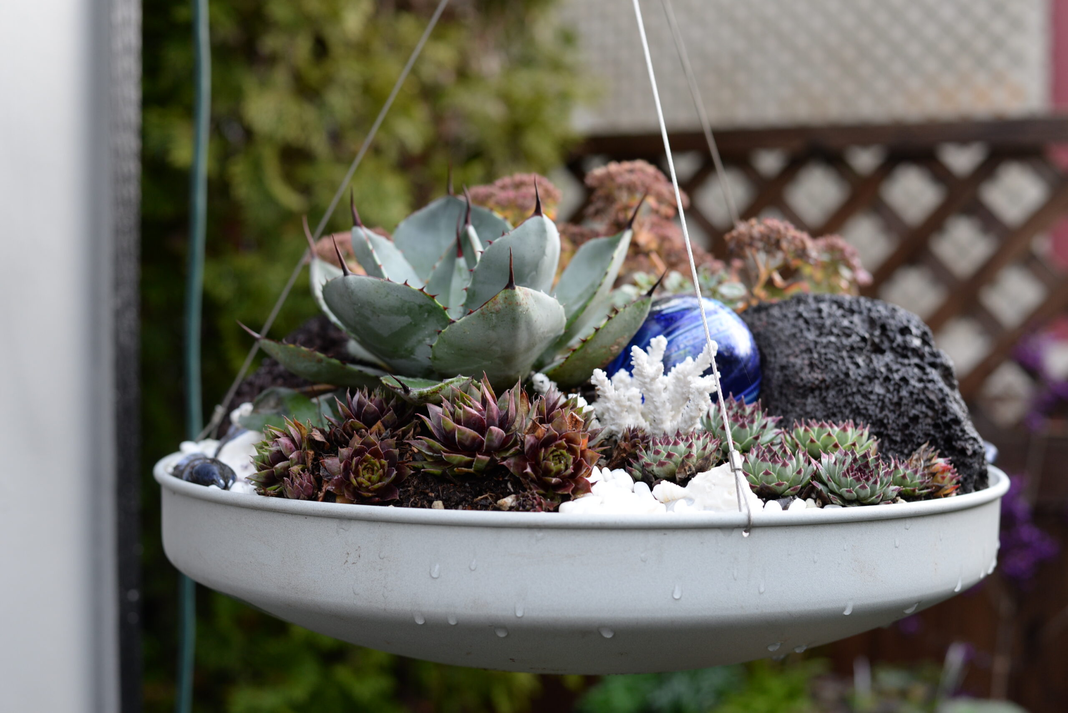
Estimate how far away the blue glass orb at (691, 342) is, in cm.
140.2
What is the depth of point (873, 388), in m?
1.410
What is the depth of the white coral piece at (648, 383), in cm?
131.6
